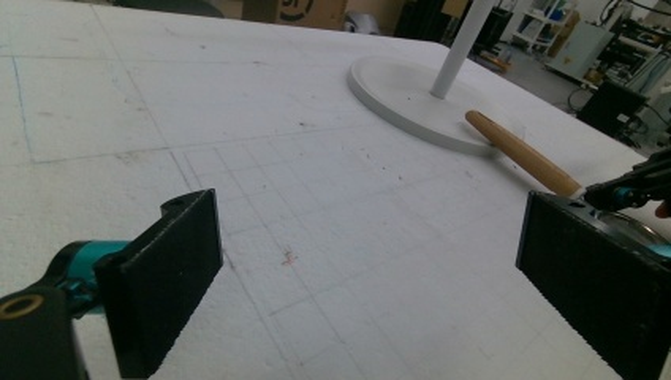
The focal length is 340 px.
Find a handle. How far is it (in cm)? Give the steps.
Location: (538, 167)
Opposite edges: (467, 113), (577, 195)
Size in pixels = sqrt((577 - 467)**2 + (195 - 113)**2) = 137 px
Real size ~ 12.3 cm
Distance from the camera = focal length * real size / size in pixels = 340 * 12.3 / 137 = 30.5 cm
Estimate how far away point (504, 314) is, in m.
0.176
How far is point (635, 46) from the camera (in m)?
3.610
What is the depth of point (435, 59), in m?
0.607
